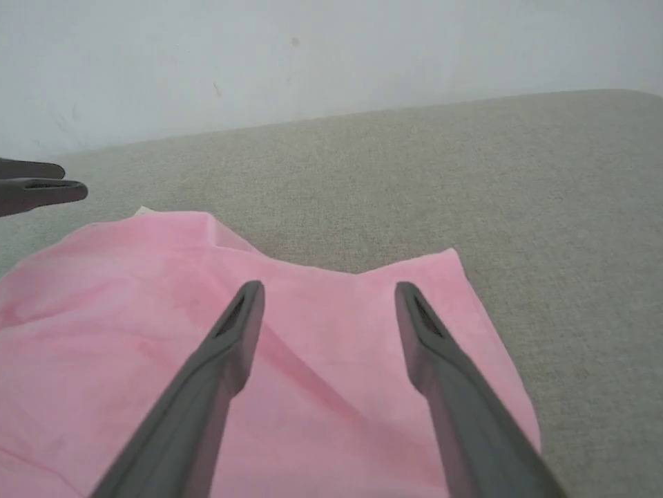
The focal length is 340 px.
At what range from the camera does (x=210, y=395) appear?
6.9 centimetres

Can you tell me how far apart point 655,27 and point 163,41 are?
66.5 cm

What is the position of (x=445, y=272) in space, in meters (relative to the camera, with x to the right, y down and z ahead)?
(0.066, 0.014, 0.198)

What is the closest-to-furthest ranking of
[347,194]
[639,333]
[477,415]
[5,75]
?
[477,415]
[639,333]
[347,194]
[5,75]

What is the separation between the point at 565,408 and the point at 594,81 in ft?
1.810

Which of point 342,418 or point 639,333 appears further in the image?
point 639,333

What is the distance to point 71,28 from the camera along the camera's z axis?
416 mm

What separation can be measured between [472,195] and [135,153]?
345mm

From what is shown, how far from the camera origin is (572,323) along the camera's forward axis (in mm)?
178

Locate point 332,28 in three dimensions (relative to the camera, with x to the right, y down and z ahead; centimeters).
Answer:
(0.1, -28.5, 43.4)

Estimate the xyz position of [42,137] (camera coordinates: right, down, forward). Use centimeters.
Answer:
(-46.6, -18.0, 53.1)

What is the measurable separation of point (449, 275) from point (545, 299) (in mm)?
54

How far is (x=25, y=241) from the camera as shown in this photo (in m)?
0.269

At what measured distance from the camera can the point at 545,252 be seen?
210mm

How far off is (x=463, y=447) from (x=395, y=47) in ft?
1.648

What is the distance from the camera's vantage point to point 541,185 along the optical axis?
25.4 centimetres

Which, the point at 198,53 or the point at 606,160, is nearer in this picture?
the point at 606,160

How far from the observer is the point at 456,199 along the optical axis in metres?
0.250

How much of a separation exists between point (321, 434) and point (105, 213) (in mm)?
257

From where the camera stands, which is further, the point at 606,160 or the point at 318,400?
the point at 606,160

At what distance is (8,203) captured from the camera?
156mm

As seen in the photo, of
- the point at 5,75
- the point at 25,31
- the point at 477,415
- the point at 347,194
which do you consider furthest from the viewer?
the point at 5,75

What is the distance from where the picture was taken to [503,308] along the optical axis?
18.7 cm
